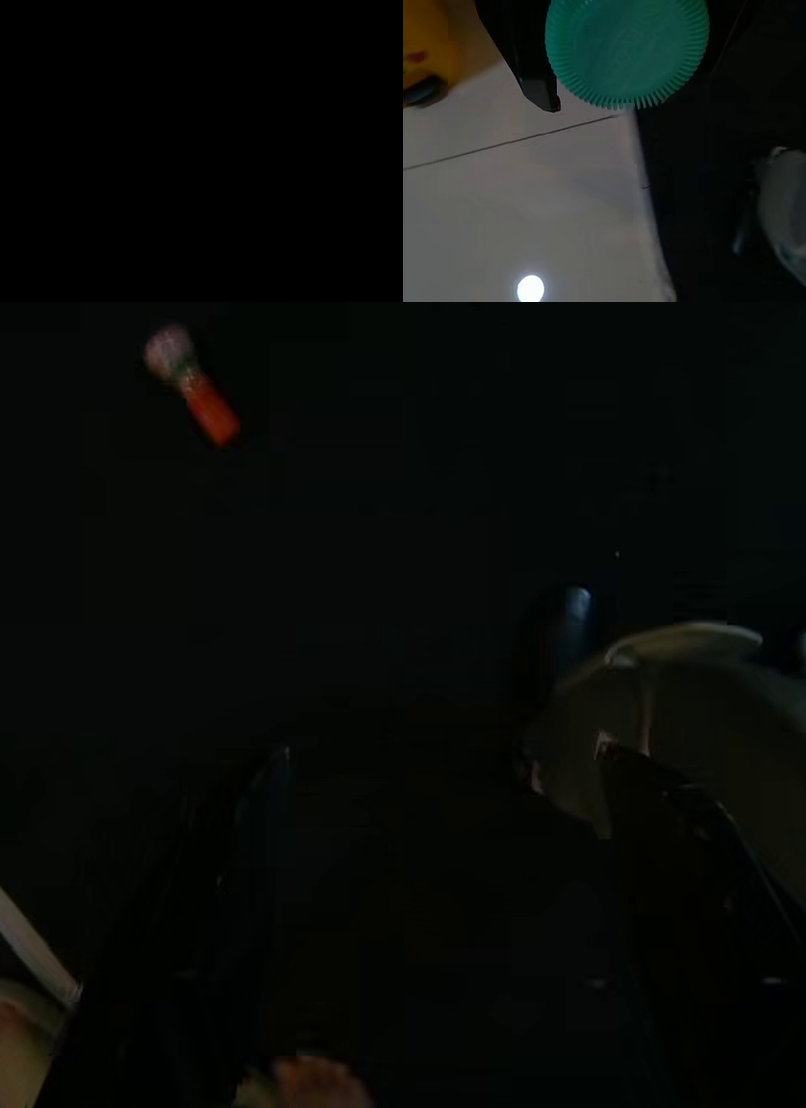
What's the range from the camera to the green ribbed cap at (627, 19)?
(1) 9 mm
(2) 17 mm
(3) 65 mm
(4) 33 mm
3
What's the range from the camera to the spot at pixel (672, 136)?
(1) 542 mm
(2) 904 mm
1
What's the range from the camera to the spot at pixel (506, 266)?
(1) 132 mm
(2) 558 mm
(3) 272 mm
2
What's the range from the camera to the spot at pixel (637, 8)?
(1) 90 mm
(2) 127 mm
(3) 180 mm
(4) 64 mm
4
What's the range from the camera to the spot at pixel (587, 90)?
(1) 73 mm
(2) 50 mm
1
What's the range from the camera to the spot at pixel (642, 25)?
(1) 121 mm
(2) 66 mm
2
